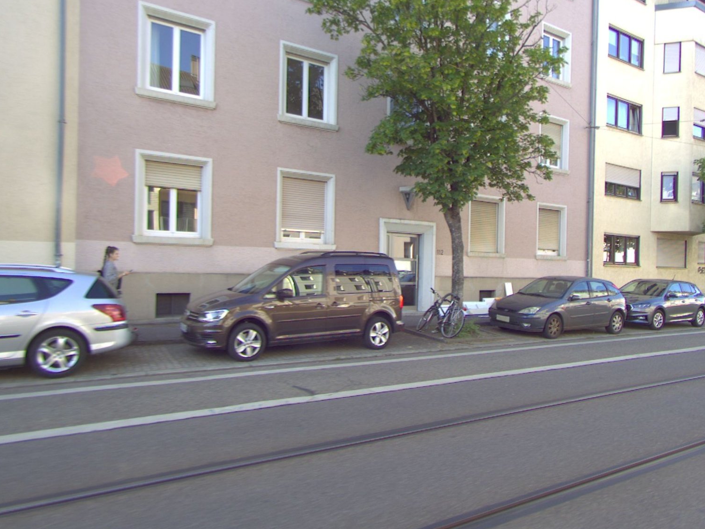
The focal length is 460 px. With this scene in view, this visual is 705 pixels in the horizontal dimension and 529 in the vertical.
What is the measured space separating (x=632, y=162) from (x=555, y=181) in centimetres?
520

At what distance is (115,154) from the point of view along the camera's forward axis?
10.1 metres

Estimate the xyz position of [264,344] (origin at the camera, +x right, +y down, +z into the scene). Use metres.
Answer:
(-1.68, 1.46, 8.79)

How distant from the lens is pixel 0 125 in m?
9.09

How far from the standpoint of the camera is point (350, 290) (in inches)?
350

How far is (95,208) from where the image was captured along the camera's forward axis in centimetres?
992

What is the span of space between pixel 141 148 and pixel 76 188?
1568 mm

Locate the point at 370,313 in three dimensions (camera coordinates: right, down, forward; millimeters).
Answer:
(374, 952, 9405)

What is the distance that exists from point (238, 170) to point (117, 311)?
17.6 ft

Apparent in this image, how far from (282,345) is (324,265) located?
1.75 meters

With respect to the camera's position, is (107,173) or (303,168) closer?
(107,173)

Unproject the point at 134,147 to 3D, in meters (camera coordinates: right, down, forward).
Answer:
(-4.79, -2.48, 10.24)

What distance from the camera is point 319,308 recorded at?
8455mm

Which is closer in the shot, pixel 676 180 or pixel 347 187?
pixel 347 187

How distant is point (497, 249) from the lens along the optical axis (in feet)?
52.3

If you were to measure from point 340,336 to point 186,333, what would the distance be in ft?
10.6

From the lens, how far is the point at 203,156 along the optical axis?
36.1 feet

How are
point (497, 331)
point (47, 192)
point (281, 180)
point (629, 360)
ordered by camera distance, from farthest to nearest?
point (281, 180) > point (497, 331) > point (47, 192) > point (629, 360)

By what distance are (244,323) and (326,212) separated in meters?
5.54

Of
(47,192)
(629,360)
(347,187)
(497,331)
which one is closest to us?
(629,360)

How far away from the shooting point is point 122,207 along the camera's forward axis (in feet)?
33.3

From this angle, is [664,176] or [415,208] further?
[664,176]

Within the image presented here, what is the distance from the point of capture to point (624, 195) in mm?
19532
